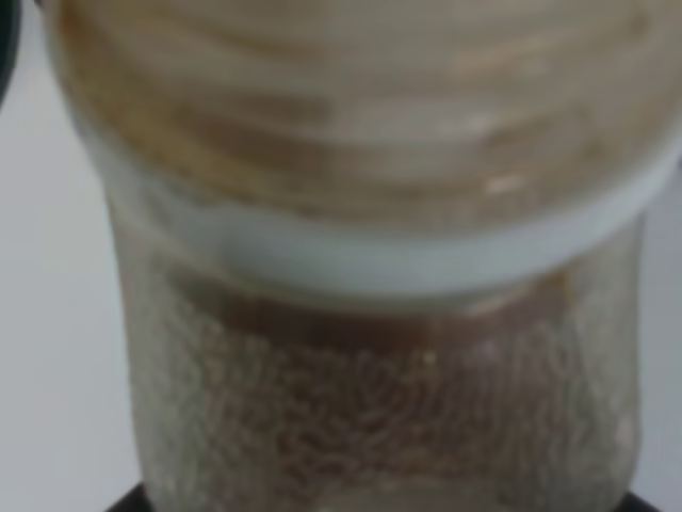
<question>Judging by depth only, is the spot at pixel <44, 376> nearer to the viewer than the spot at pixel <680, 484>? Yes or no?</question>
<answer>Yes</answer>
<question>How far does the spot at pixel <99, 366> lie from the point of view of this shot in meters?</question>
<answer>0.216m</answer>
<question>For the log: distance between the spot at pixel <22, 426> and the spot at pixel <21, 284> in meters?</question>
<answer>0.046m</answer>
